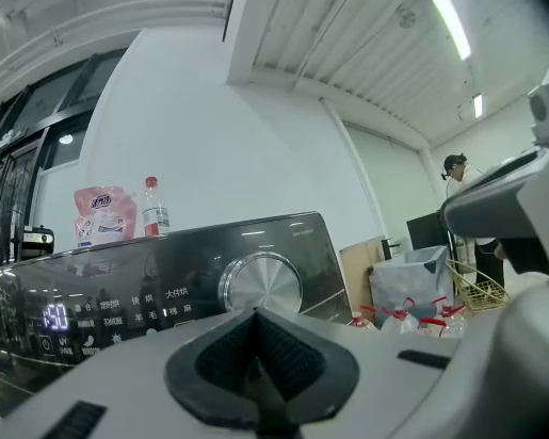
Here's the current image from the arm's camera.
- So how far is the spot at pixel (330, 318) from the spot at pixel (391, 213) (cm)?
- The direct distance between the spot at pixel (330, 318) and the spot at pixel (391, 213) works out to 250.9cm.
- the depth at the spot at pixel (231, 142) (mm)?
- From the lens, the spot at pixel (231, 142) is about 1071mm away.
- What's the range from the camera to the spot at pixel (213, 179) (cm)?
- The z-distance from the camera to the spot at pixel (213, 179) is 94.6cm.
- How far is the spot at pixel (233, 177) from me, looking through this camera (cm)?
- The spot at pixel (233, 177) is at a depth of 100.5cm.
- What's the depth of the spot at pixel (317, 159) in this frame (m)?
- Relative to the camera, the spot at pixel (317, 159) sits at a depth of 1.368m.
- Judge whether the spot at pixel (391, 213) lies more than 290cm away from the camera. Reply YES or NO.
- NO
